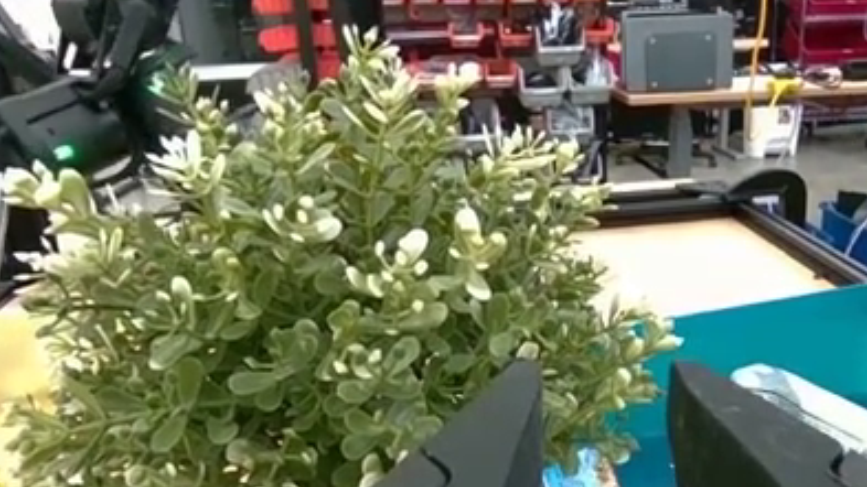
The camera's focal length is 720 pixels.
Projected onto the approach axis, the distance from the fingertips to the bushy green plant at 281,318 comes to 0.055 meters.
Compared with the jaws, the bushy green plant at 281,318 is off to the left.
